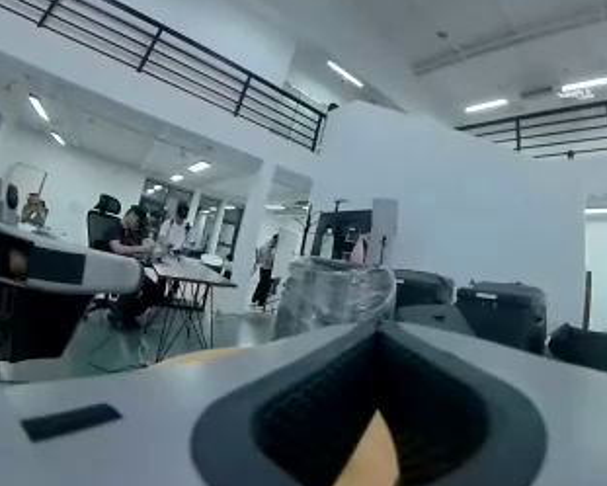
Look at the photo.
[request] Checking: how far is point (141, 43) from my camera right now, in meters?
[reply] 3.607 meters.
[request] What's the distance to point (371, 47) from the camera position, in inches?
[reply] 220.0 inches.
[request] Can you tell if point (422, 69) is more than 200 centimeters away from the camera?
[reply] Yes.
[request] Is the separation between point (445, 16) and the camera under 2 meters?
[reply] No.
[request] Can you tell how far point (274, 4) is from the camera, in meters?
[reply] 4.589 meters.
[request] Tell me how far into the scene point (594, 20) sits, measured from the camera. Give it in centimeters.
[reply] 249.8 centimeters.
